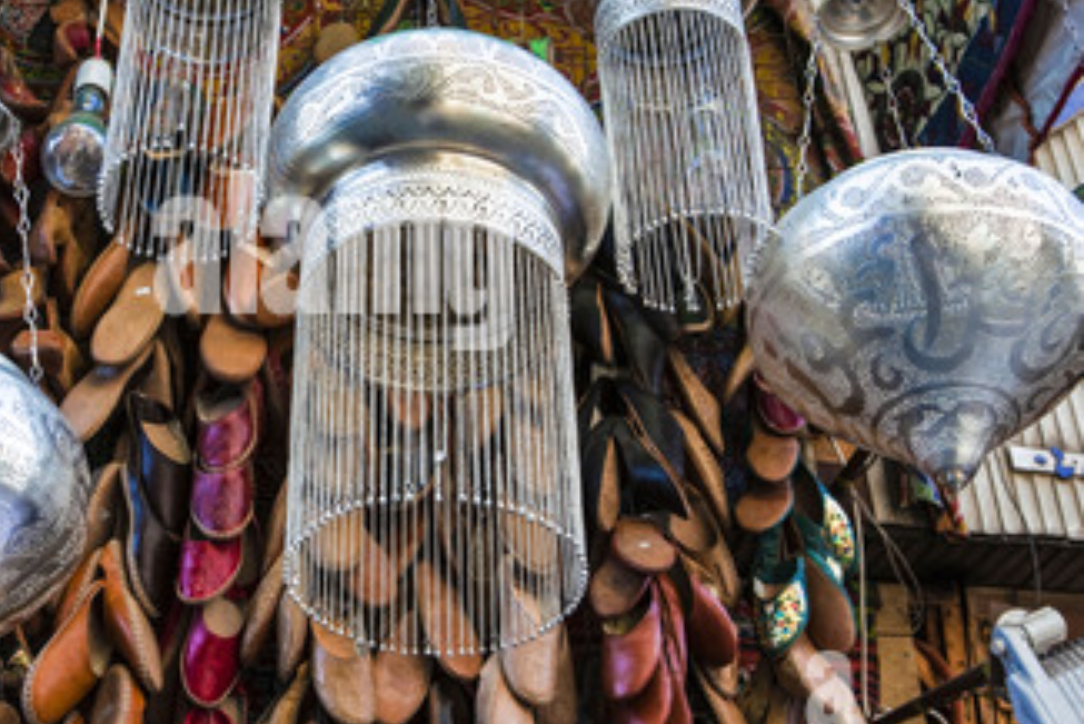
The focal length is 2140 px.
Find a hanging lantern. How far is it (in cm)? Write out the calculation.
Position in the image: (435, 341)
Edges: (435, 648), (441, 28)
Apparent span = √((441 - 435)² + (648 - 28)²) = 620 px
Actual span ≈ 49.5 cm
Distance = focal length · actual span / apparent span = 2140 · 49.5 / 620 = 170.9 cm
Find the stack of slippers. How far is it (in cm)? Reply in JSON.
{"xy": [662, 645], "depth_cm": 217.5}
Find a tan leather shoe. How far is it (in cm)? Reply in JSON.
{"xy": [68, 665], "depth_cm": 211.9}
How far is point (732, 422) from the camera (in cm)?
246.9
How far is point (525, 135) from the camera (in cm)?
168.0
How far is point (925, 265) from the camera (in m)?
1.708
